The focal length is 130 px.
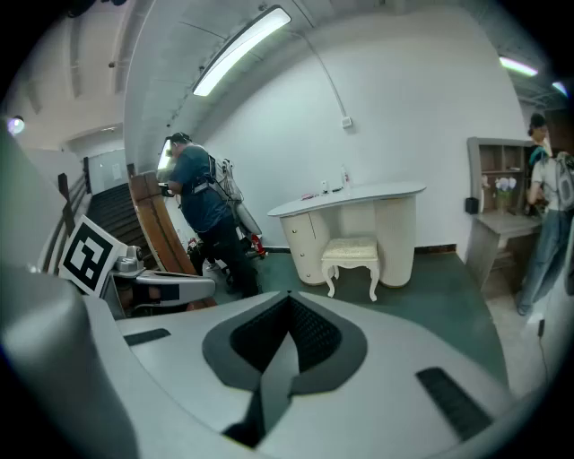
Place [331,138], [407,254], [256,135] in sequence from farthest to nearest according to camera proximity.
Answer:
[256,135] → [331,138] → [407,254]

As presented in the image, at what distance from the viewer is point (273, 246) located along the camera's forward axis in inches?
78.87

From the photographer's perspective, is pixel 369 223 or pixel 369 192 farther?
pixel 369 223

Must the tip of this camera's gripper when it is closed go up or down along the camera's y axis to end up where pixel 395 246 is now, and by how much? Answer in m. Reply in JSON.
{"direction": "down", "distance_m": 0.083}

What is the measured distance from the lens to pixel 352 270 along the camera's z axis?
1192mm

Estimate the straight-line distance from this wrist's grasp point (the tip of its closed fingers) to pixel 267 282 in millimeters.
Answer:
1476

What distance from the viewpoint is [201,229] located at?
92.4 centimetres

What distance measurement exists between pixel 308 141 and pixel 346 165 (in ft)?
1.434

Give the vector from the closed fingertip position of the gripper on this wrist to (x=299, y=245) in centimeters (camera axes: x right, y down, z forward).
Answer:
(9.4, 9.7, 95.3)

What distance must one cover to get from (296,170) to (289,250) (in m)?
1.067

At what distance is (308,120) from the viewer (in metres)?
1.086

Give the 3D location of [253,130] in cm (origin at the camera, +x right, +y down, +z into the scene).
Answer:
(-41.9, -115.8, 141.1)

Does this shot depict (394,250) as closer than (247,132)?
Yes

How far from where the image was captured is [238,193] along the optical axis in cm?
108.1

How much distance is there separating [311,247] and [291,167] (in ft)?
2.866

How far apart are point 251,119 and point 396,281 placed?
219.6 cm

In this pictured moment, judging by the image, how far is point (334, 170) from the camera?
1.167m

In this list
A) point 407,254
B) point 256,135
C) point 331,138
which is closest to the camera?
point 407,254

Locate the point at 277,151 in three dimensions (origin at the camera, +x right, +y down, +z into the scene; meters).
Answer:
(-0.115, -0.816, 1.374)

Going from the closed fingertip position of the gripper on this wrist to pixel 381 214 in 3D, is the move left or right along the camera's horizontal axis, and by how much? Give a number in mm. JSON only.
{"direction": "right", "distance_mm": 608}

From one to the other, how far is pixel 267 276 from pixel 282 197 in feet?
3.132

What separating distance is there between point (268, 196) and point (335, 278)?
1207 mm

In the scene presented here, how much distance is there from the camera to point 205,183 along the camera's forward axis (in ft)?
2.781

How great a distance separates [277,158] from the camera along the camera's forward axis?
140.4 cm

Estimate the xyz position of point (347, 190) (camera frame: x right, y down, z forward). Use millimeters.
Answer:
(497, -300, 1062)

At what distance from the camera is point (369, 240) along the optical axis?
2.773 ft

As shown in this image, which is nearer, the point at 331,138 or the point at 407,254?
the point at 407,254
